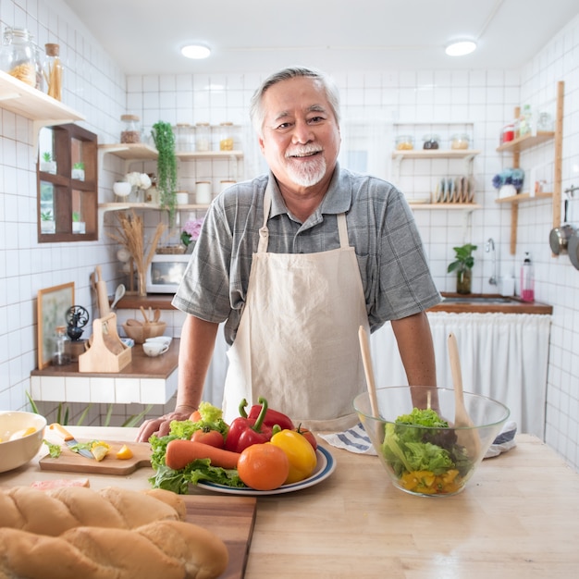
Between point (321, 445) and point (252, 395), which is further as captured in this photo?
point (252, 395)

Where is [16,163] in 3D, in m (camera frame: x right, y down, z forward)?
(-1.14, -0.53, 2.40)

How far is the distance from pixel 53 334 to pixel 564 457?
2.74 meters

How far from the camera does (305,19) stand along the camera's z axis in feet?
9.96

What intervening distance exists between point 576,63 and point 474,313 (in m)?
1.44

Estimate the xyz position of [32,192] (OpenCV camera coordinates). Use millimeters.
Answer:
(-1142, -430, 2559)

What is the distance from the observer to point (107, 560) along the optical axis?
2.07 ft

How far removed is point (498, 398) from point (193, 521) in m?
2.96

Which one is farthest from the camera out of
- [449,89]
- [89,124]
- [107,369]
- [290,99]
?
[449,89]

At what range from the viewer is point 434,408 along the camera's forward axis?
1.11 m

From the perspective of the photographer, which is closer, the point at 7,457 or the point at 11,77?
the point at 7,457

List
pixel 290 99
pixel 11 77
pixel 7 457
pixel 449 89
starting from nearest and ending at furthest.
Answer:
pixel 7 457
pixel 290 99
pixel 11 77
pixel 449 89

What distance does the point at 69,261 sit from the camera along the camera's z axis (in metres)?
3.02

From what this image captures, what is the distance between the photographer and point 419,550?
2.61ft

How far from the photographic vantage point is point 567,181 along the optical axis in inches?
123

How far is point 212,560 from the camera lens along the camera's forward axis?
69cm

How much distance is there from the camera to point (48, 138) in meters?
2.88

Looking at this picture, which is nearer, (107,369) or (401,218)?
(401,218)

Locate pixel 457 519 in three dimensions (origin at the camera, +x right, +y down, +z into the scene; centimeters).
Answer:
(26, 35, 88)

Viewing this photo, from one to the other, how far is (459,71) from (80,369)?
10.2ft

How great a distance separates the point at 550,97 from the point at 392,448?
312 cm

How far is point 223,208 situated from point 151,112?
2.78m

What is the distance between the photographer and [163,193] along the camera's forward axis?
3.79 metres
